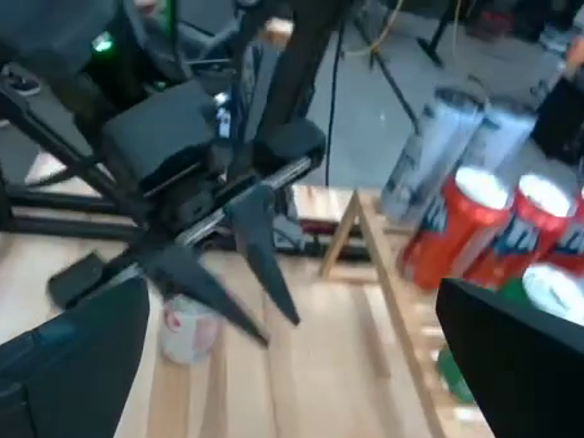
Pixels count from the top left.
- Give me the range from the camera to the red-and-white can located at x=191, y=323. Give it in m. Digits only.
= 0.437
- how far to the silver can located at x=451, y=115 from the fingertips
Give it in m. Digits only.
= 0.371
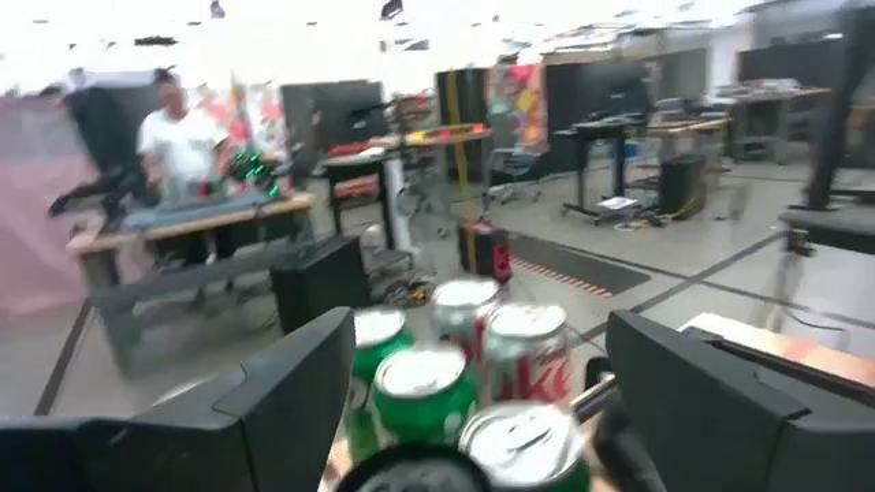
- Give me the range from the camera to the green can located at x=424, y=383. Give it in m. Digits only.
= 0.256
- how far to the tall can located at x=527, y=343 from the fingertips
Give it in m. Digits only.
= 0.198
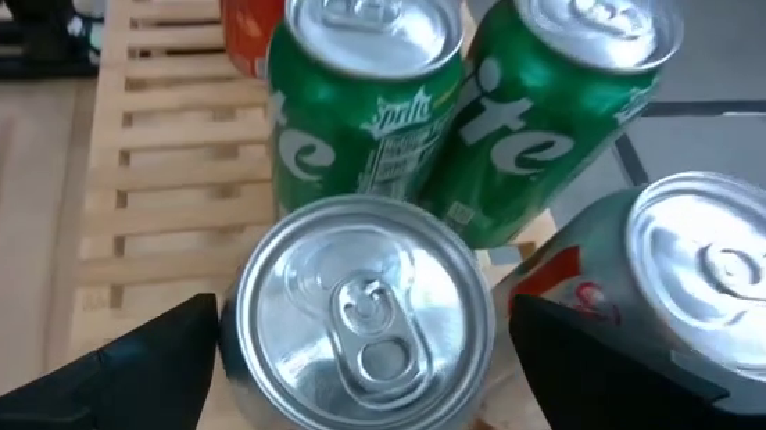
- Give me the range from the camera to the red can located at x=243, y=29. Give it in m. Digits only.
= 0.241
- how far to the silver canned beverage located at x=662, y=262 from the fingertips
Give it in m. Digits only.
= 0.068
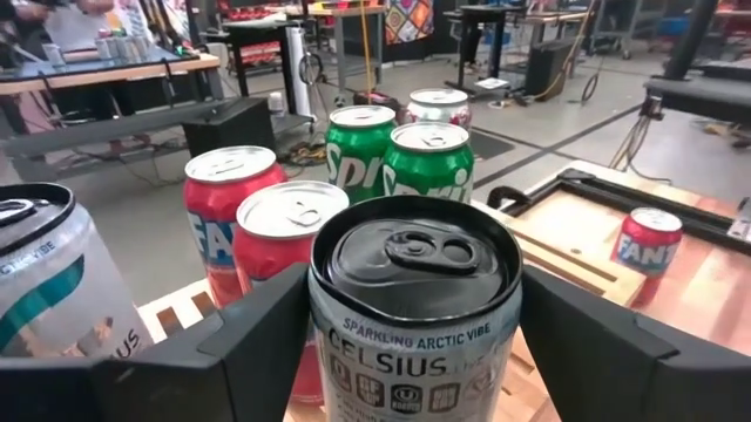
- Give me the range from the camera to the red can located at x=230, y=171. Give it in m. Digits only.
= 0.223
